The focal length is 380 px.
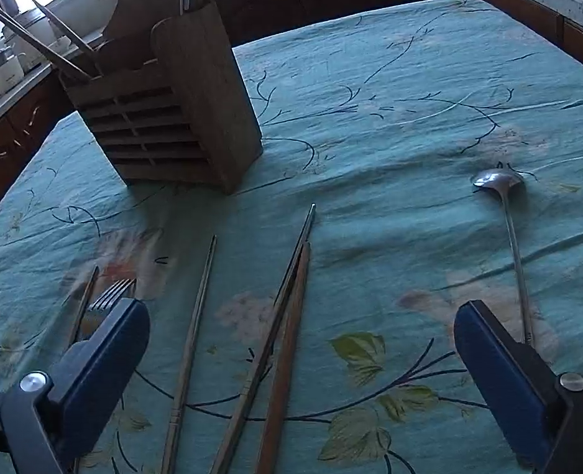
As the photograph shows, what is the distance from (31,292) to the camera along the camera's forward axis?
0.287 m

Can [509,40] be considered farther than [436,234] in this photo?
Yes

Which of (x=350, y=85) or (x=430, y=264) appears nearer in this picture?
(x=430, y=264)

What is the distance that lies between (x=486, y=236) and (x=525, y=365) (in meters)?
0.134

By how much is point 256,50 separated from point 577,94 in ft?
1.434

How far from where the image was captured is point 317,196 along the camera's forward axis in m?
0.260

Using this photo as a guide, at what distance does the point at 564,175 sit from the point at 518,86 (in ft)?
0.417

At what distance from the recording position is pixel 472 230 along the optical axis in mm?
199

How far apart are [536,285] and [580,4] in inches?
13.27

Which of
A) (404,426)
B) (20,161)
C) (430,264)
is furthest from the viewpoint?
(20,161)

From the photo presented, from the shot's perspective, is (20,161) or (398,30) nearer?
(398,30)

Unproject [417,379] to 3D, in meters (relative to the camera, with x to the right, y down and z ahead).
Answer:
(0.055, 0.065, 0.157)

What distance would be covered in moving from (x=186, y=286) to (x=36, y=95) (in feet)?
4.768

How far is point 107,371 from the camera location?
3.30 inches

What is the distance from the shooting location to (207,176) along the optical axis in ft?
0.965

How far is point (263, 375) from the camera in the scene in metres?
0.183

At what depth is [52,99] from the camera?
1.278 m

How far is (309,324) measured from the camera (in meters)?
0.195

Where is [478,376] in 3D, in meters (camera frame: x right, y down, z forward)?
(0.052, 0.041, 0.094)

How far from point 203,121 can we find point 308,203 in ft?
0.313

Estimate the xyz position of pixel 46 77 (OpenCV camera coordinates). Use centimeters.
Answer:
(-102.5, -62.4, 124.3)

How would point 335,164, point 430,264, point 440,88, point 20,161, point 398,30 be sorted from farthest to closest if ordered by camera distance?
point 20,161
point 398,30
point 440,88
point 335,164
point 430,264

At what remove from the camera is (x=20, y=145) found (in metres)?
1.114
